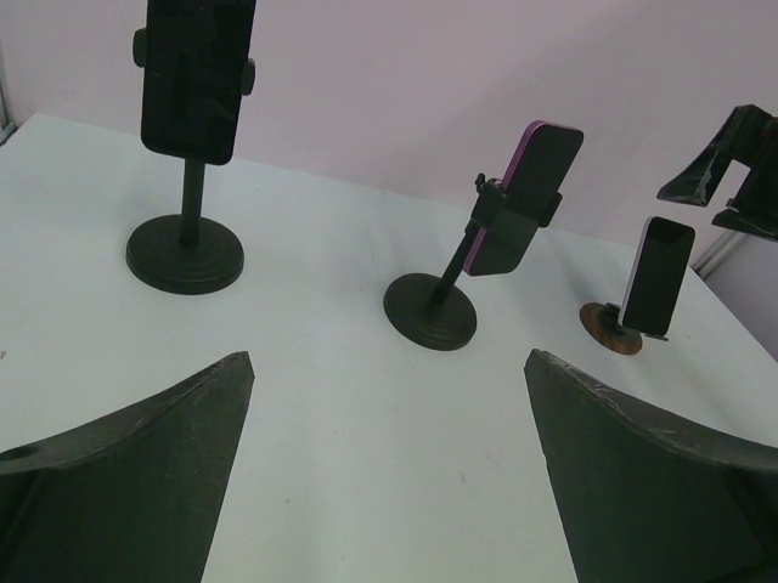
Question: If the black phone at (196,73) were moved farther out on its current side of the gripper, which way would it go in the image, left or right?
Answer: left

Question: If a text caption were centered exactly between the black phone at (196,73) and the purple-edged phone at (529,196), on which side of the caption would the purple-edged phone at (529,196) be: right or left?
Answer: right

